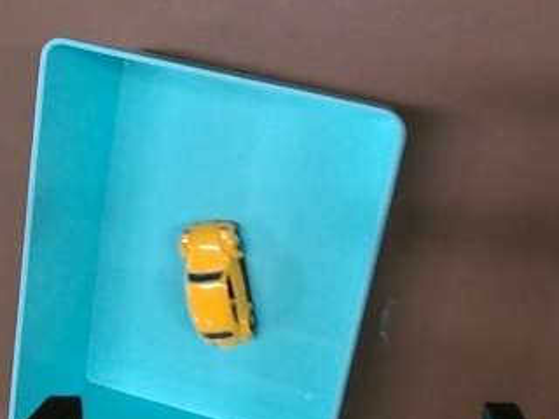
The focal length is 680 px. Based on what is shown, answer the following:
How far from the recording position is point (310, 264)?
0.550m

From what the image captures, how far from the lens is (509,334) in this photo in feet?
1.725

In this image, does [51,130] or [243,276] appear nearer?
[51,130]

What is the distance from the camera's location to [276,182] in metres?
0.539

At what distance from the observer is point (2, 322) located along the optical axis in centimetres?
62.9

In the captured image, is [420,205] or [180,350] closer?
[420,205]

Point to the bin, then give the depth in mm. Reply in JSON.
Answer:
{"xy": [70, 212], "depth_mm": 533}

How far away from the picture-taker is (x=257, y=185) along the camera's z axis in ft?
1.782

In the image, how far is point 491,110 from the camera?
487 mm

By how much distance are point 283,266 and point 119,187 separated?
0.150 meters

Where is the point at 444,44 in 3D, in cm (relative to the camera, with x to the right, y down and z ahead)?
(12.0, -12.1, 48.3)

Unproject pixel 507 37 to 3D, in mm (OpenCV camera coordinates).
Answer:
(164, -124, 471)

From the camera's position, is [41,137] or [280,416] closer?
[41,137]

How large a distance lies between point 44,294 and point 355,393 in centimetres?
26.1

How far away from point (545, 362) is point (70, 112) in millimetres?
409

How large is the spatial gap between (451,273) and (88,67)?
316mm

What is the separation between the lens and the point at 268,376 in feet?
1.911

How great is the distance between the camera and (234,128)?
53.6 cm
